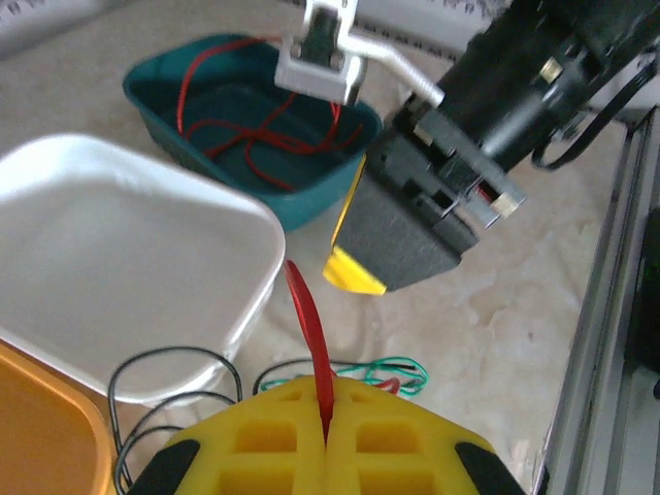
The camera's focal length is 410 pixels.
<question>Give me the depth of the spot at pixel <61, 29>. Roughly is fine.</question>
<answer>55 cm</answer>
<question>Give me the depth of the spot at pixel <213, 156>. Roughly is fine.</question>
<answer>42 cm</answer>
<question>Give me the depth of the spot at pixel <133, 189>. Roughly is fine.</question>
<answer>36 cm</answer>
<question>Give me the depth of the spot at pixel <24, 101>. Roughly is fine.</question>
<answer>46 cm</answer>
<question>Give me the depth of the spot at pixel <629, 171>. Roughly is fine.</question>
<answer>46 cm</answer>
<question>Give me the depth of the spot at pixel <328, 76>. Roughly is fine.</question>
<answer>18 cm</answer>
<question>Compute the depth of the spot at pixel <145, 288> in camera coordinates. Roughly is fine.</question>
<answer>33 cm</answer>
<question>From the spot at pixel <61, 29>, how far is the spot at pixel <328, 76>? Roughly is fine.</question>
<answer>57 cm</answer>
